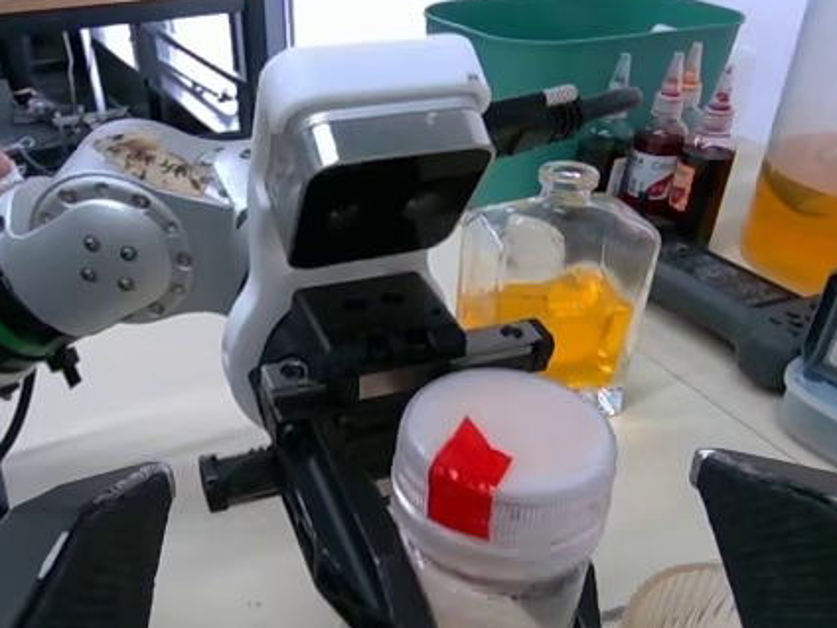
Operator: Suppose the photo fades out column by column, beginning on the right. Is the juice bottle near 561,257 gone before the middle of the picture? Answer in JSON.
Robot: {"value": "yes"}
Operator: If paint floods the photo upward from the bottom, does the juice bottle near 561,257 stay clear of it longer than the white cap near 539,474? Answer in JSON.
Robot: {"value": "yes"}
Operator: Treating the image as a 2D array with row 0 at the bottom, is the white cap near 539,474 in a lower-numbered row than the juice bottle near 561,257? Answer in JSON.
Robot: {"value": "yes"}
